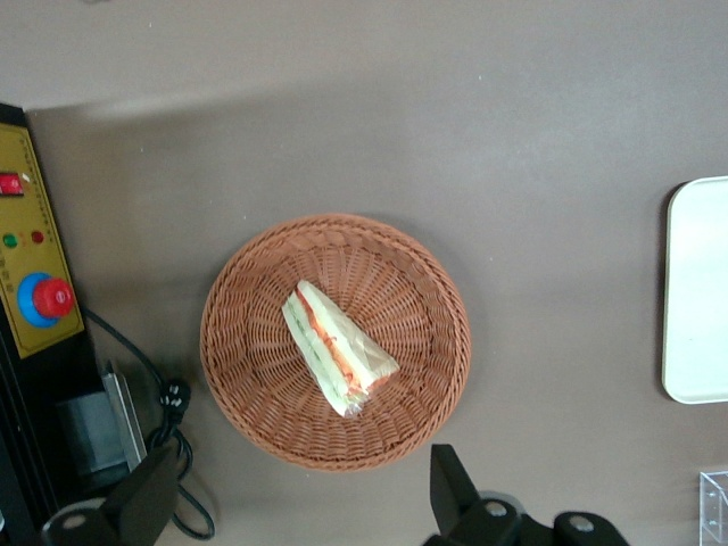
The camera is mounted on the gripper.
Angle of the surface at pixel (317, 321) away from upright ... 58 deg
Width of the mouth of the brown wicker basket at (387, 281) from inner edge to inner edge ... 26.4cm
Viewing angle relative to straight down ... 9 deg
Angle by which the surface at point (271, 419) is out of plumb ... 44 deg
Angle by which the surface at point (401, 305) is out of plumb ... 82 deg
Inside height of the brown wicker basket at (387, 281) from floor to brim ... 4.6cm
